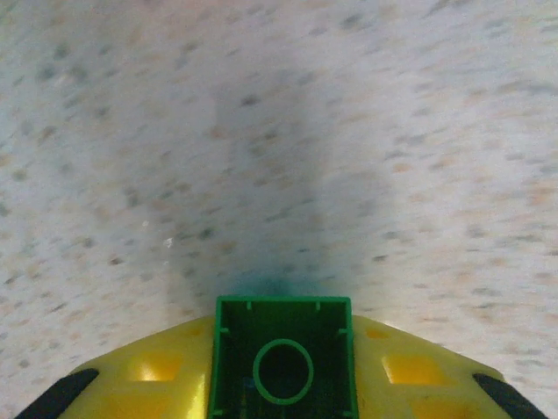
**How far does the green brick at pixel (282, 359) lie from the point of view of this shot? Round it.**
About 8 centimetres.

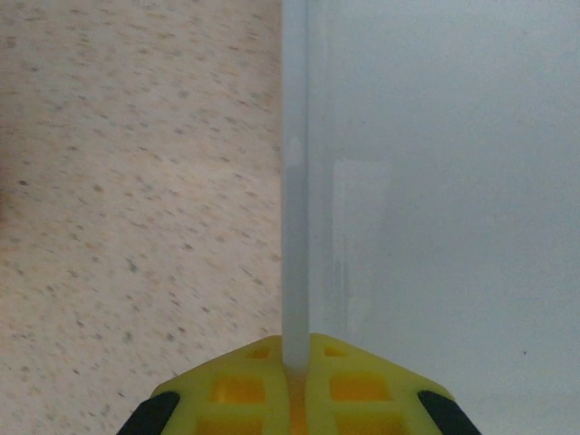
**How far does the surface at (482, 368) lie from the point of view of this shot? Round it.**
About 15 centimetres.

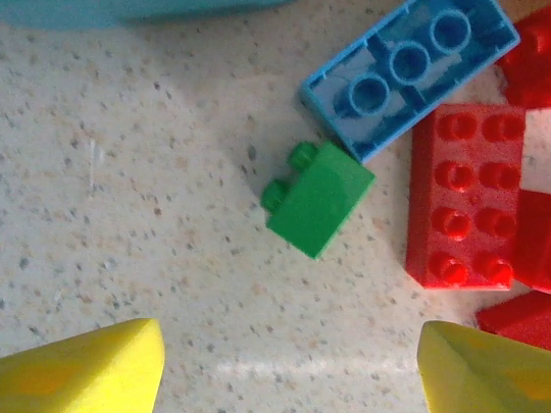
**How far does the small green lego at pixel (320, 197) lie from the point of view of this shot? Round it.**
About 12 centimetres.

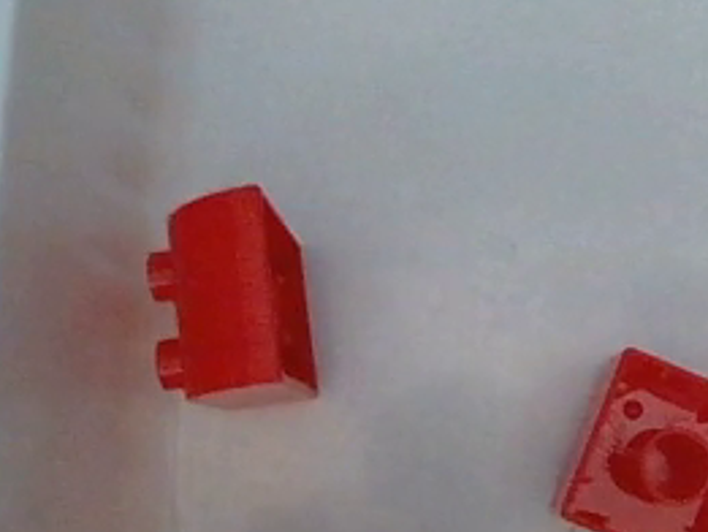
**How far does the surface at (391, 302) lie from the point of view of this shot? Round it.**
About 21 centimetres.

